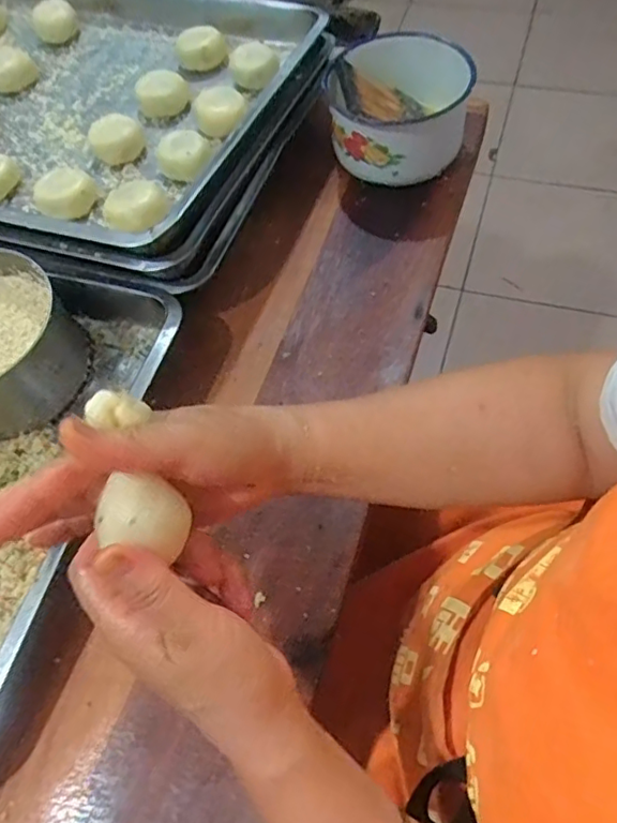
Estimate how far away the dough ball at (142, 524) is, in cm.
29.3
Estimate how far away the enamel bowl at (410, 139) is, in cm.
64.9
